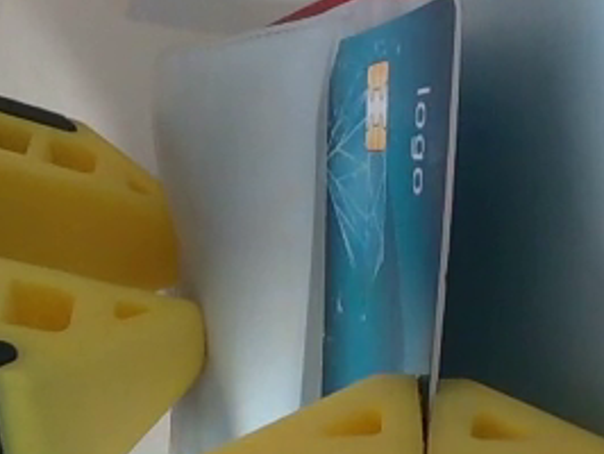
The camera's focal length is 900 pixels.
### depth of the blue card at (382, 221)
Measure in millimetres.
105 mm

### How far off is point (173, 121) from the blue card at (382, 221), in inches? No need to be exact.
4 in

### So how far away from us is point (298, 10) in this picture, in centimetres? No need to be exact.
16 cm

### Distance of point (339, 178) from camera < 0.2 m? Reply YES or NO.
YES

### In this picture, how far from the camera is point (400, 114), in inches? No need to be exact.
4 in

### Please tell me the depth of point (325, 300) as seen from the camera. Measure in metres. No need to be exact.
0.12 m

